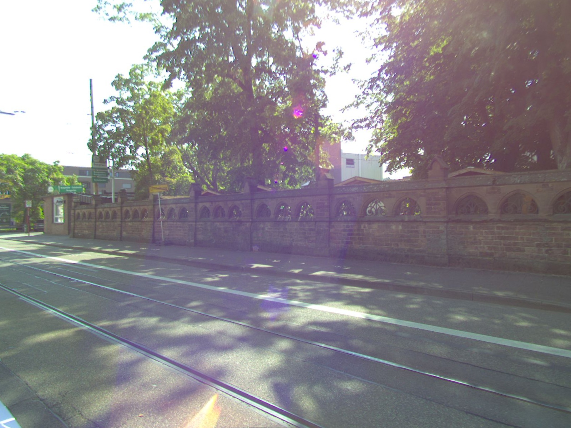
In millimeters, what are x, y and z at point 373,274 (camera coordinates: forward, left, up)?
(8899, -2147, -1428)

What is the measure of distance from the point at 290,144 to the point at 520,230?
13.4 m

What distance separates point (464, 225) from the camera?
9.25 metres

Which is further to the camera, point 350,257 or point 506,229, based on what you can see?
point 350,257

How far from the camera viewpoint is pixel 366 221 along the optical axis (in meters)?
10.9

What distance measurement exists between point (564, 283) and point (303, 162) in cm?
1455

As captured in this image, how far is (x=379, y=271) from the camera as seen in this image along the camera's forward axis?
913 cm

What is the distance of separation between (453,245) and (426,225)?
0.82 meters

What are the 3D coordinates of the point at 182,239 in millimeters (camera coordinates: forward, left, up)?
(16448, 4838, -1188)

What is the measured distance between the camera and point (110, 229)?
21.1 metres

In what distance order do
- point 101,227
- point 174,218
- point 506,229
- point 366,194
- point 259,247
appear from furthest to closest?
point 101,227
point 174,218
point 259,247
point 366,194
point 506,229

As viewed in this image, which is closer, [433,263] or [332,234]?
[433,263]

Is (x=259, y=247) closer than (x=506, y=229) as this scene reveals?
No

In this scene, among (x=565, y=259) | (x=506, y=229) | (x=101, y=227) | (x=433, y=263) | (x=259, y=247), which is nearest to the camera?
(x=565, y=259)

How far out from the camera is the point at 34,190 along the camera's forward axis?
3916cm

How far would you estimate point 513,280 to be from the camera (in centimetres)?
768

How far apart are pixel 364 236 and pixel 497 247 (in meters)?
3.41

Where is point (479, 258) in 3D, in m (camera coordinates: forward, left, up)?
(9.04, -4.71, -1.06)

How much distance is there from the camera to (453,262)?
9387mm

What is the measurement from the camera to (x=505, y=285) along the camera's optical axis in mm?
7298

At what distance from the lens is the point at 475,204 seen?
9534 mm

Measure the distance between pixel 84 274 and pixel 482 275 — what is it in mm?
10014

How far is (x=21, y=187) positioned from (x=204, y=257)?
3472 cm
